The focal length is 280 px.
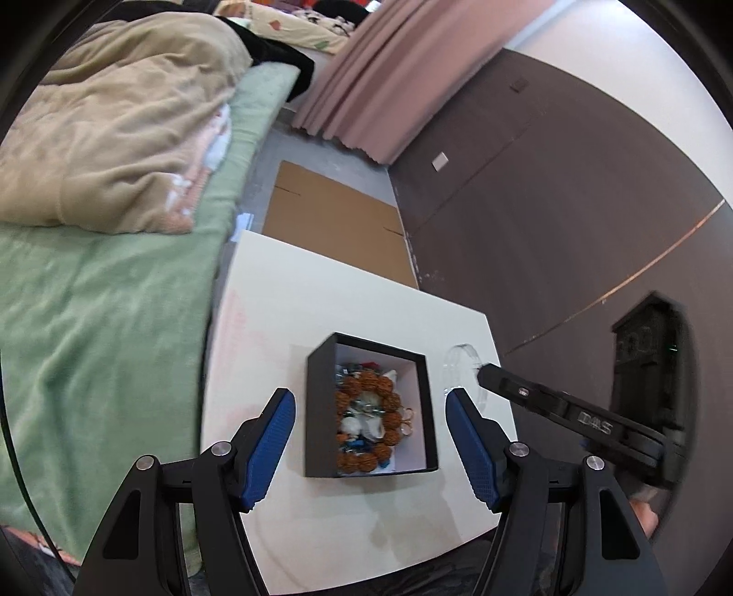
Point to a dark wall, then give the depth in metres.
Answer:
[550,229], 0.725 metres

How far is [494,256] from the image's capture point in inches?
35.80

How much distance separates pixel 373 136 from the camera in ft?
4.641

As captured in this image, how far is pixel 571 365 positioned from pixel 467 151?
103.4 centimetres

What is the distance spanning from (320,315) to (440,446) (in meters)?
0.209

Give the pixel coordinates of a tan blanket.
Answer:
(115, 138)

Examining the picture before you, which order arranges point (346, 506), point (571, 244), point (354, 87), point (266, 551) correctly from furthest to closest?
point (354, 87), point (571, 244), point (346, 506), point (266, 551)

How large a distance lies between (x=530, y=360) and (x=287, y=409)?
0.800 m

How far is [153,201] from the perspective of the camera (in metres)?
0.209

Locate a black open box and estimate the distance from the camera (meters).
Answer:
(321,413), 0.212 meters

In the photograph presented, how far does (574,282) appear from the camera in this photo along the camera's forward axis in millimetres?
641

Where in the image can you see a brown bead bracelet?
[367, 381]

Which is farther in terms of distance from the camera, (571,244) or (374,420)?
(571,244)

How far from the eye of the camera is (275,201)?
0.993m

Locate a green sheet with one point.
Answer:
[92,344]

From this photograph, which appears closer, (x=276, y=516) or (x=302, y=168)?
(x=276, y=516)

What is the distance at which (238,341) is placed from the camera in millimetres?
234

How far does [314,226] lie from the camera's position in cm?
104.5

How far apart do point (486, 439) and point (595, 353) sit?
0.730 meters

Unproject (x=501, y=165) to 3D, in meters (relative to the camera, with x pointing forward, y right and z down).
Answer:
(0.921, 0.536, -0.616)

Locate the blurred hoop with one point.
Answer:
(447,362)

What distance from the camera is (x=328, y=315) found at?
0.308 meters

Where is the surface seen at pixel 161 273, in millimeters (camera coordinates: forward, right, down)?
(216, -199, -44)
